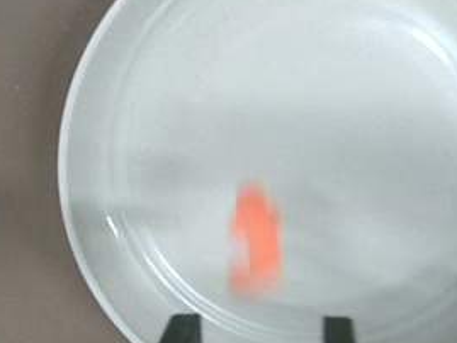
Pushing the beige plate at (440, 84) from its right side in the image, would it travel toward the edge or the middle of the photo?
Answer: The middle.
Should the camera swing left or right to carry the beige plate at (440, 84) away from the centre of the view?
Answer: Left.
